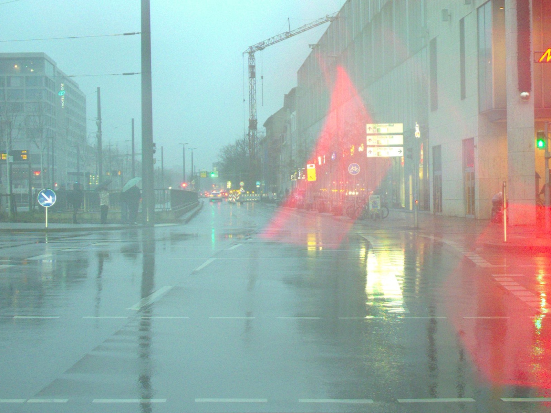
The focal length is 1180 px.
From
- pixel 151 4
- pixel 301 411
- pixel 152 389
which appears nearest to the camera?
pixel 301 411

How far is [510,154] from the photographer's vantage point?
50.8 metres

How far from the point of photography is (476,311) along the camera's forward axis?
56010 mm

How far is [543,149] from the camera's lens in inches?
1767

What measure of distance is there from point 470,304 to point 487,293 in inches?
208

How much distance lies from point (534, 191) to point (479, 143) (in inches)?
457

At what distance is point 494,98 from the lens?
5589 centimetres

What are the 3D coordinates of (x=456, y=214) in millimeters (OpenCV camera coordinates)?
(8923, 396, 58212)

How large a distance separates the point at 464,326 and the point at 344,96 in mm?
12343

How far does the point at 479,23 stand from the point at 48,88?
2153cm

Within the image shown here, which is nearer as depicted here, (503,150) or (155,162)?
(155,162)

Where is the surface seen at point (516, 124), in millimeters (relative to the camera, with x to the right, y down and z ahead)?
(10416, -3538, 50858)

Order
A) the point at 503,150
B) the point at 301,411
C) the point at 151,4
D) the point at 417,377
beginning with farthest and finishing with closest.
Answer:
1. the point at 417,377
2. the point at 503,150
3. the point at 151,4
4. the point at 301,411

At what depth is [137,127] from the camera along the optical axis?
3989cm

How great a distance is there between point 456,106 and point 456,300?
9.38m

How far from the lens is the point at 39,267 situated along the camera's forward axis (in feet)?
129

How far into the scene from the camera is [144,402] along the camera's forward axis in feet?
26.9

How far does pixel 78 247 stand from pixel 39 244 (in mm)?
1284

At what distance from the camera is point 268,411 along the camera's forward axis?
776 centimetres

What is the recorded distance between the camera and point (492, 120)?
5077 cm

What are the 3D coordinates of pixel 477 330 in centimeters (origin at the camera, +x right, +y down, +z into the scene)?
(958, 585, 5596)

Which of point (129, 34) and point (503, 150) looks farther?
point (503, 150)

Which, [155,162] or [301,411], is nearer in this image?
[301,411]
